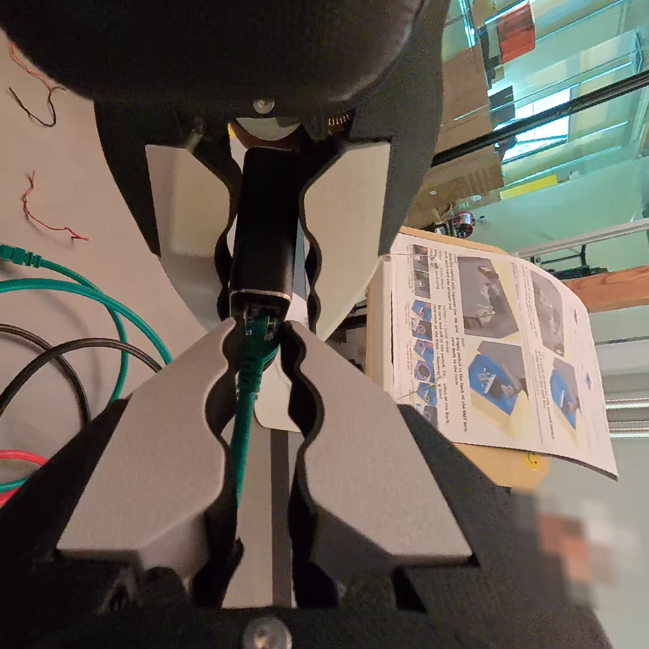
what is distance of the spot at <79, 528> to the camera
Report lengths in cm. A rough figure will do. 6 cm
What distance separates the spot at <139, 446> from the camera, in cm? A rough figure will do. 8 cm
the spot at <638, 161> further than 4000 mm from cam yes
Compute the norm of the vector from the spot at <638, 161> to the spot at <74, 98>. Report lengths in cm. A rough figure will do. 649 cm
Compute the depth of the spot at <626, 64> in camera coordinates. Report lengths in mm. 5776 mm
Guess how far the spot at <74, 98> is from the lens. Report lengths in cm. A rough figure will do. 37 cm
